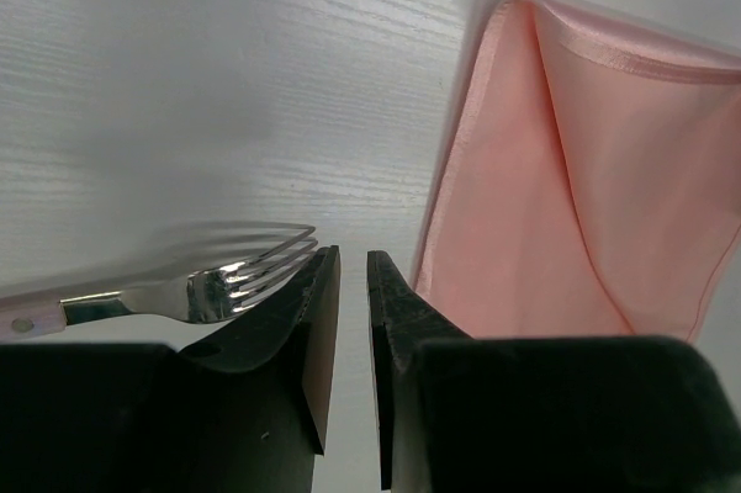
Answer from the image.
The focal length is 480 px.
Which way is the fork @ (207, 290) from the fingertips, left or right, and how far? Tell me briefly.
Best guess: 5.9 centimeters to the left.
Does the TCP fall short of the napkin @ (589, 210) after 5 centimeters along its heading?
Yep.
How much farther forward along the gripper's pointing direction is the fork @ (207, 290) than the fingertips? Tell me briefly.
1.3 centimeters.
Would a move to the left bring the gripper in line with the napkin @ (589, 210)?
Nope.
